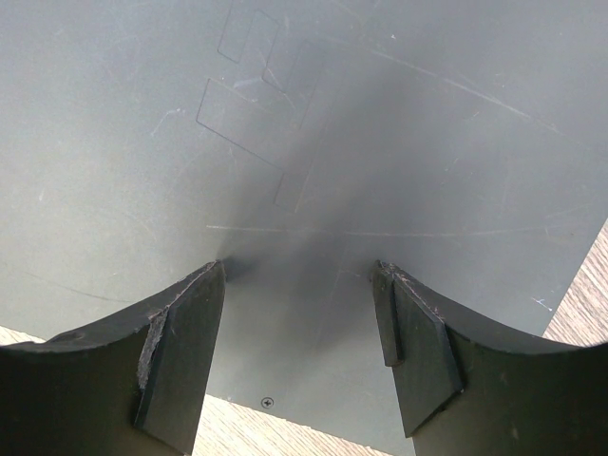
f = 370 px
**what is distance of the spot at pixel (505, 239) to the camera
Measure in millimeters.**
151 millimeters

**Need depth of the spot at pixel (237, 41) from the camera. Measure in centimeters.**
13.5 centimeters

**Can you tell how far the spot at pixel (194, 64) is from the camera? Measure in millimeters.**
137 millimeters

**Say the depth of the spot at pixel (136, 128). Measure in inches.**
5.6 inches

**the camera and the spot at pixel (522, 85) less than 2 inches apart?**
No

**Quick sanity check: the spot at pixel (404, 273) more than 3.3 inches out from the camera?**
Yes

